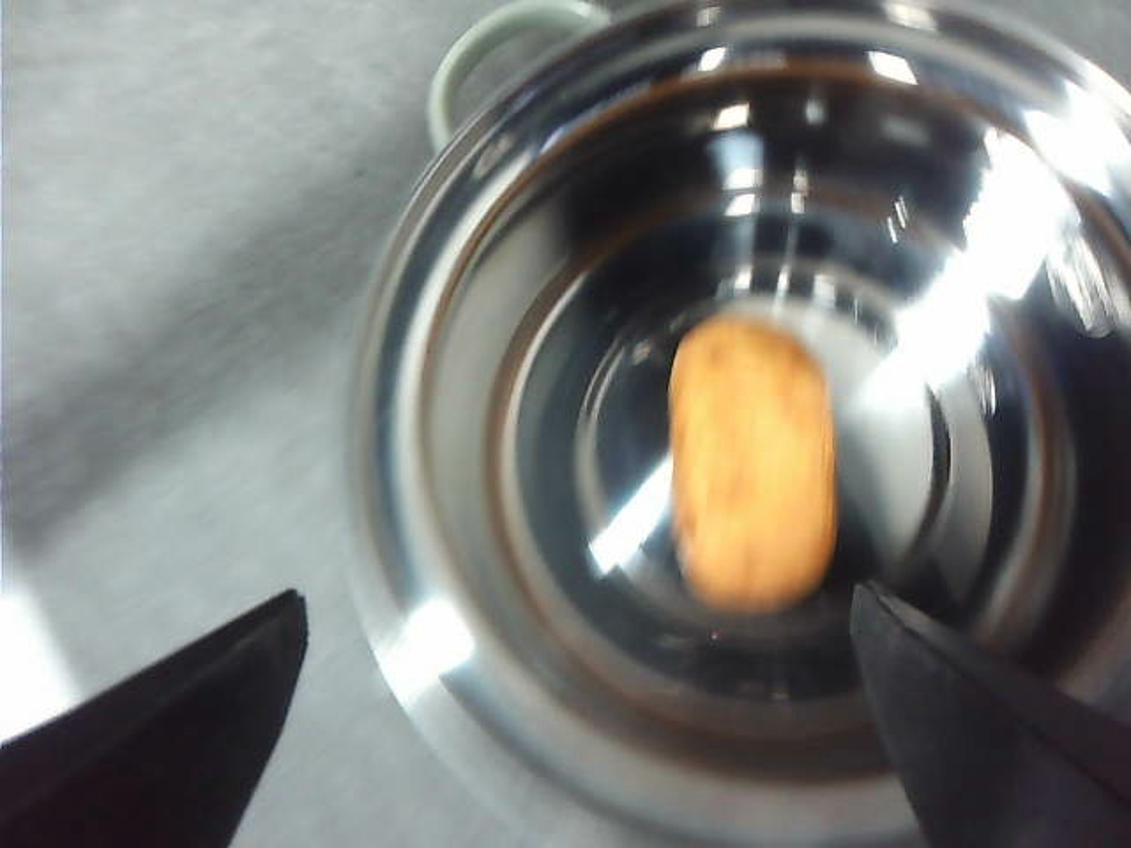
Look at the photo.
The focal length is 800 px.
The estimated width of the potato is 5.1 centimetres.
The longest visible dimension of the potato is 9.4 centimetres.
